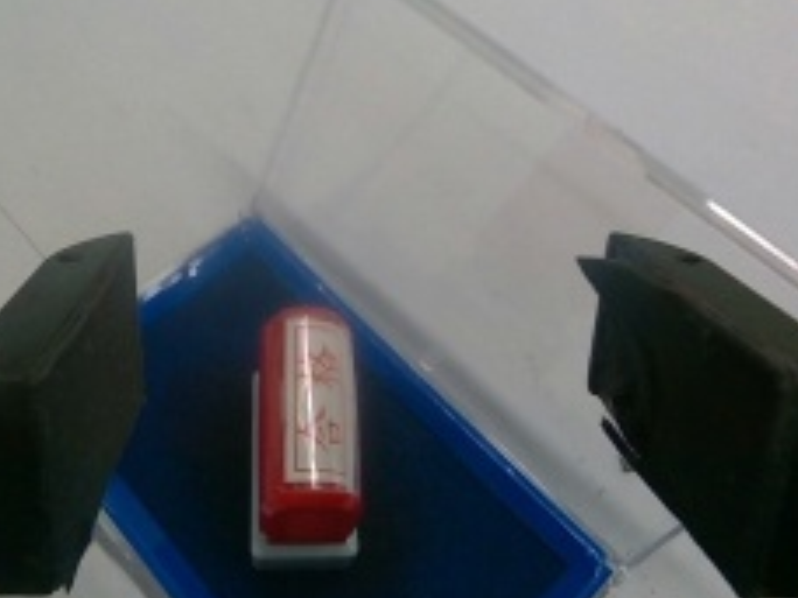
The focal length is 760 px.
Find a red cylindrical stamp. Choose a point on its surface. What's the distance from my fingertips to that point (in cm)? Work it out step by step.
Where the fingertips would meet: at (359, 288), depth ≈ 11.2 cm
Red cylindrical stamp: at (309, 375), depth ≈ 14.8 cm
Forward = object depth − fingertip depth = 14.8 − 11.2 = 3.6 cm
Right of the fingertips ≈ -0.7 cm
Down from the fingertips ≈ 1.9 cm
Total distance = √(forward² + right² + down²) = √(3.6² + (-0.7)² + 1.9²) = 4.1 cm
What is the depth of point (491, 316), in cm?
23.0
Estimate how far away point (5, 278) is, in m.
0.23
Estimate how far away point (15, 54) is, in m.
0.28
